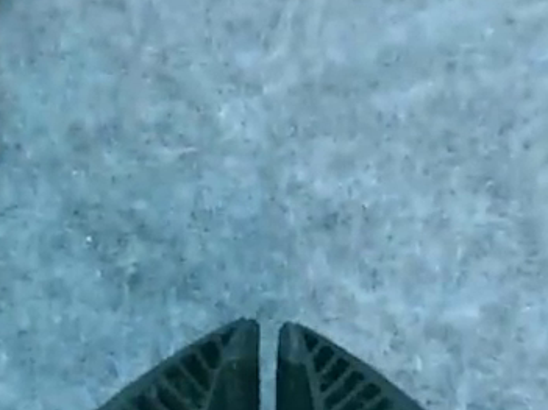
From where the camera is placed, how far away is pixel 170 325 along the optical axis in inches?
5.48

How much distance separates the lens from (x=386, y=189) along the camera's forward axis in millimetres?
138

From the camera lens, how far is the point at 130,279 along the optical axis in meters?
0.14

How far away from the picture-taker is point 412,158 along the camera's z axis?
5.45 inches

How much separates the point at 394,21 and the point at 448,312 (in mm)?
60

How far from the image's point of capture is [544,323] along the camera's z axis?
0.433 feet

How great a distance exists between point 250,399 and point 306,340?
0.044 ft

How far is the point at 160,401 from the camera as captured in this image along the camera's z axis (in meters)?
0.10

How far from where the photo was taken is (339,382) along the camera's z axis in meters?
0.11

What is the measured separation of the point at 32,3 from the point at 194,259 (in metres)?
0.07

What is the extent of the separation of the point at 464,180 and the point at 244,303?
5.0 cm

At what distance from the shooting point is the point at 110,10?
0.491 ft

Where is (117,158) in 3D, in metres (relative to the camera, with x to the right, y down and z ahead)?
(-0.032, -0.010, 0.145)

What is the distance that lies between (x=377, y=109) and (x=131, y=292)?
0.06m

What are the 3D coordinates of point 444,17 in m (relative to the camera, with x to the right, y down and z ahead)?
(0.034, -0.038, 0.142)

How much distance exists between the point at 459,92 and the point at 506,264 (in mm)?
35

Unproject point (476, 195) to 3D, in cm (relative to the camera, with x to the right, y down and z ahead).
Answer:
(4.0, -0.2, 13.6)

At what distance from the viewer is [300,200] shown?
0.458 feet
